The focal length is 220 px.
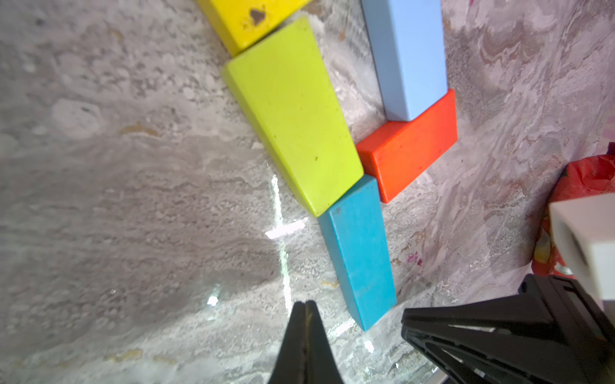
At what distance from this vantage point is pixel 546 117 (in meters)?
0.211

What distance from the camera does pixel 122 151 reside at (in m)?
0.066

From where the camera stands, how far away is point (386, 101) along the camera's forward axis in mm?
107

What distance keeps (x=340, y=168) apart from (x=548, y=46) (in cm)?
22.6

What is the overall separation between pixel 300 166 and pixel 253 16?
0.044 metres

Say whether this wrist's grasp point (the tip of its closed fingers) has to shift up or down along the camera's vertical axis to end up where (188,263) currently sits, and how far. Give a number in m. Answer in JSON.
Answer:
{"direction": "up", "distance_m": 0.023}

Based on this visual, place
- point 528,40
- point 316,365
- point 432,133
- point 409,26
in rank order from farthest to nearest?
point 528,40 > point 432,133 > point 409,26 > point 316,365

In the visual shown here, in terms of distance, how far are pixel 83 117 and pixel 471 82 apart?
193 millimetres

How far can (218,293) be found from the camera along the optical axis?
0.095 m

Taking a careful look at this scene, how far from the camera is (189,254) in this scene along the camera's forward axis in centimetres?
8.4

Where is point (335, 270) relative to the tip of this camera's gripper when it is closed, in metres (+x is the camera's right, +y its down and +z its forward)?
(0.018, -0.007, 0.028)

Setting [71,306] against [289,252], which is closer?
[71,306]

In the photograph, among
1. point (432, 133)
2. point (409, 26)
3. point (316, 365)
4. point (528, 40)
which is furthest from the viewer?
point (528, 40)

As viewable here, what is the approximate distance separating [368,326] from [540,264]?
1.101 feet

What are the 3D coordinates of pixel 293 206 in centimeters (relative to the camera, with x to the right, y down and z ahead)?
(-0.5, 0.8, 10.1)

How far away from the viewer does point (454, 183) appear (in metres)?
0.163

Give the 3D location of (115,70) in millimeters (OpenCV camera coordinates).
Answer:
(-54, -32, 61)

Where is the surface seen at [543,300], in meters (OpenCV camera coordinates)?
(0.148, 0.065, 0.134)

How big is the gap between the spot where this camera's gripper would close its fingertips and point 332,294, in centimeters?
4.2

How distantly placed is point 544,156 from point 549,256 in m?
0.136

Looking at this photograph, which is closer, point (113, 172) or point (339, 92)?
point (113, 172)

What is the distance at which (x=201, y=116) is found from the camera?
74mm

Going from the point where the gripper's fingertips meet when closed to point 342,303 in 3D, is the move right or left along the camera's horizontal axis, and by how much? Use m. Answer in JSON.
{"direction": "right", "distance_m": 0.024}

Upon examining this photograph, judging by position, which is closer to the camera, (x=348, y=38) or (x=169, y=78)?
(x=169, y=78)

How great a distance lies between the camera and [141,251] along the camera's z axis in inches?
3.00

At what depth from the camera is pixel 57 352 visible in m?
0.073

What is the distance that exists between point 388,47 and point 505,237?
0.894ft
